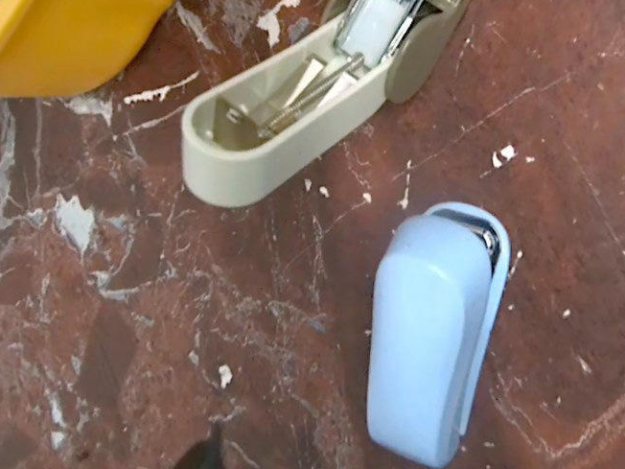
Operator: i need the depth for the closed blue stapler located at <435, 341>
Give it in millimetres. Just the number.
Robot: 157
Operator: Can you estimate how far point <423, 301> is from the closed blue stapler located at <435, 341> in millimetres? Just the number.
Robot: 10
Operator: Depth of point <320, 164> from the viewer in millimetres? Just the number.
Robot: 207
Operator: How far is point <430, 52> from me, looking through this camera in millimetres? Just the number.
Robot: 176
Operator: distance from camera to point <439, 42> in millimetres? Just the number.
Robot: 176
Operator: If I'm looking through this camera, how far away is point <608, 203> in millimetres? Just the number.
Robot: 166
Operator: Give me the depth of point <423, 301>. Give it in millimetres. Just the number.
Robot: 155
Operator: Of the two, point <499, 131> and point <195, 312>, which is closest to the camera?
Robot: point <499, 131>
